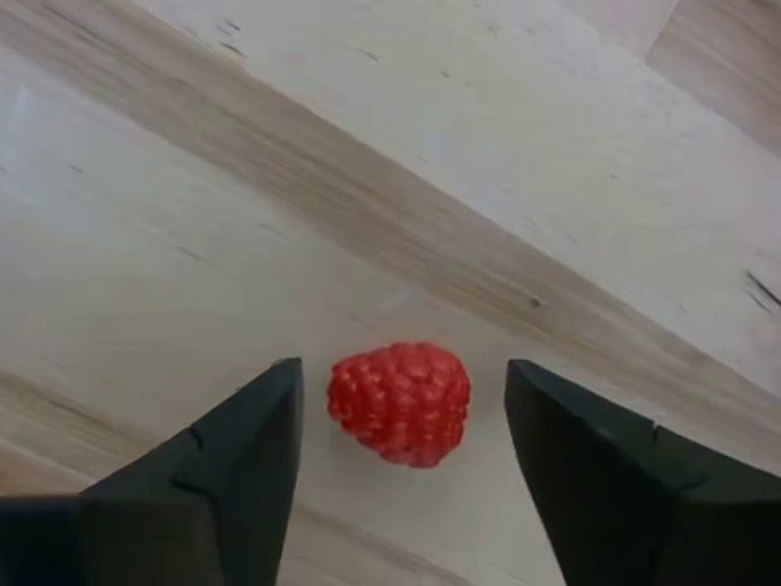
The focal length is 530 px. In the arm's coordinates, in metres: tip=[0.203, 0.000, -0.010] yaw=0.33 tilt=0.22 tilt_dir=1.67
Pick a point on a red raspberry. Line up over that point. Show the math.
Red raspberry: at (402, 401)
Going straight down, the gripper lands at: (421, 384)
Error right in the picture ~ -0.005 m
Error up in the picture ~ 0.000 m
Picture right, in the arm's axes = (cos(yaw), sin(yaw)) = (cos(0.33), sin(0.33)) = (0.946, 0.324)
Picture up, in the arm's axes = (-sin(yaw), cos(yaw)) = (-0.324, 0.946)
Move = error right * picture right + error up * picture up = -0.005 * (0.946, 0.324) + 0.000 * (-0.324, 0.946) = (-0.005, -0.002) m
Goal = tip + move = (0.203, 0.000) + (-0.005, -0.002) = (0.198, -0.002) m
Length of the move = sqrt((-0.005)**2 + (-0.002)**2) = 0.005 m
Lined up before moving (within 0.02 m)? 0.005 < 0.02, so yes
